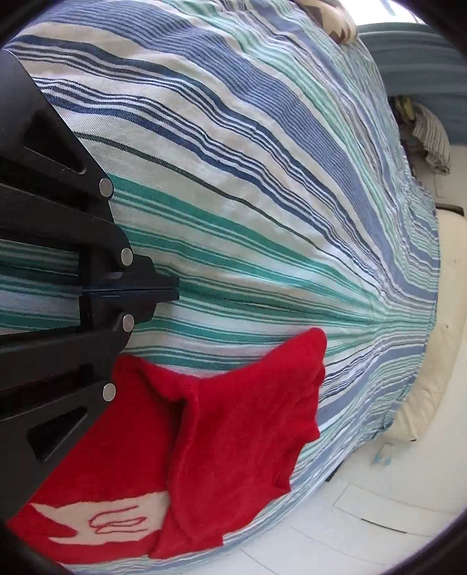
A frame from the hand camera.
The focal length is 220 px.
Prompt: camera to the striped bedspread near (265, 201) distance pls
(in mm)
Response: 141mm

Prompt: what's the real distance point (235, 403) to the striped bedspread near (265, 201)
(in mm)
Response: 137mm

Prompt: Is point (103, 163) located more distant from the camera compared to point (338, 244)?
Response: nope

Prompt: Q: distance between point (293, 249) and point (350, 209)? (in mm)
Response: 139mm

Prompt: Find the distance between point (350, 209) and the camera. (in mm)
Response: 235mm

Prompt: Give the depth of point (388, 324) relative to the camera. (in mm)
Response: 639mm

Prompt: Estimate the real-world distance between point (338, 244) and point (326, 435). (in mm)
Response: 372mm

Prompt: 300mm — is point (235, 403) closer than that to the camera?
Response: yep

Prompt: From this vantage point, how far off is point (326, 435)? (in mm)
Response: 336mm

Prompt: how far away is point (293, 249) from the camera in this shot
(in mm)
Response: 167mm

